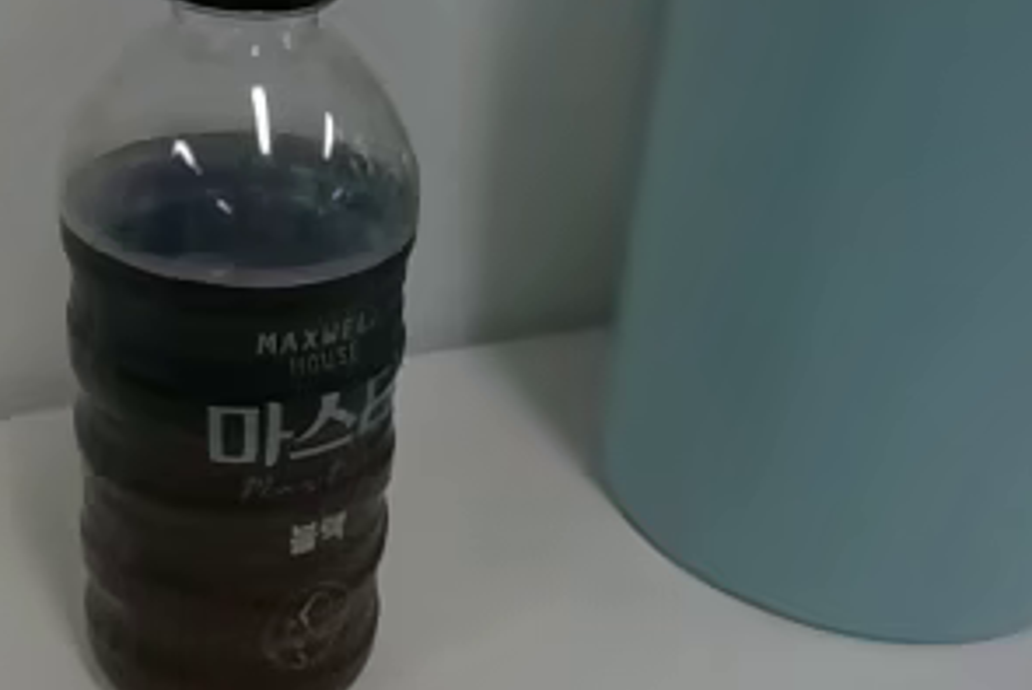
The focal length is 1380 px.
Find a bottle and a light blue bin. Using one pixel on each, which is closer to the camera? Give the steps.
Bottle: pixel (243, 222), depth: about 24.2 cm
Light blue bin: pixel (942, 176), depth: about 28.5 cm
Comparison: 24.2 < 28.5
Closer to the camera: bottle
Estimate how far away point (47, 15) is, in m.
0.358
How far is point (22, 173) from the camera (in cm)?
37.9
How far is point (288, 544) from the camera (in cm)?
28.1
